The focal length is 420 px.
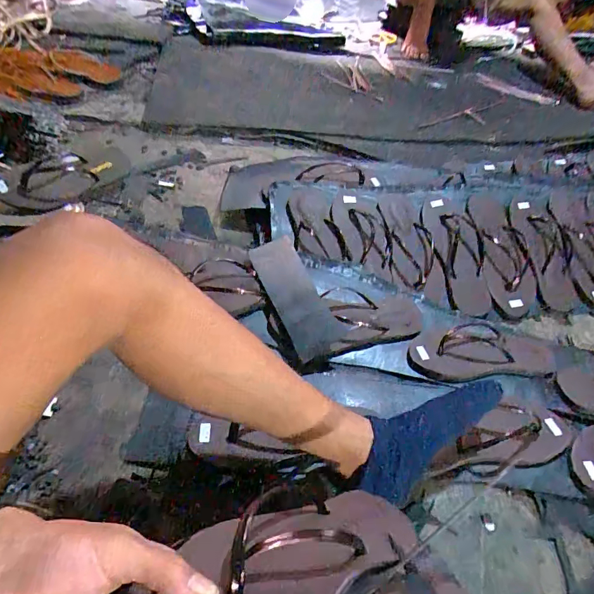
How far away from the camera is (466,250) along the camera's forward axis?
0.784 meters

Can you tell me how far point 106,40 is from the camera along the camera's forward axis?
1.031 m

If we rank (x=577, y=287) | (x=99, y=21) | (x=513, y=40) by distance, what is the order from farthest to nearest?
(x=513, y=40) → (x=99, y=21) → (x=577, y=287)

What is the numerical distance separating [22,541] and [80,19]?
1288 millimetres

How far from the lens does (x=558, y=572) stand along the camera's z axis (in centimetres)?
46.8

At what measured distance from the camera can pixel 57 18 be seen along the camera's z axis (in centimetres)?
112.7

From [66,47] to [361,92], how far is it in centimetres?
77.2

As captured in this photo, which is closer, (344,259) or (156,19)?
(344,259)

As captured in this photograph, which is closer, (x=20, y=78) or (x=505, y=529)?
(x=505, y=529)

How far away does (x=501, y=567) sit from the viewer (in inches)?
18.28

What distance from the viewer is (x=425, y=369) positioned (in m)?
0.627

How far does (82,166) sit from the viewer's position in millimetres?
777

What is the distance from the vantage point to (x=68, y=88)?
99.2 centimetres

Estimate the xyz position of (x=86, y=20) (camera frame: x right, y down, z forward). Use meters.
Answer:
(-0.547, -0.718, 1.093)

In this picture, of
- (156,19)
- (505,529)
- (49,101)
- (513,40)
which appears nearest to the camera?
(505,529)

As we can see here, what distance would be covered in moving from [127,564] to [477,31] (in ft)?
6.486

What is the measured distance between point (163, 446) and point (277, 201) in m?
0.477

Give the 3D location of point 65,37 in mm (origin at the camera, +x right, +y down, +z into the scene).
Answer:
(-579, -650, 1052)

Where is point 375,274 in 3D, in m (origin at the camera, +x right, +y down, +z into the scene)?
(0.135, -0.039, 0.724)

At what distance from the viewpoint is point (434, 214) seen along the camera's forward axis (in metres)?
0.807

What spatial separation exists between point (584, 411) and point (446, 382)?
19.3 cm

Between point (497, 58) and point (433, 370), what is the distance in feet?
5.131

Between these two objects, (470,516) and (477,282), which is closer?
(470,516)
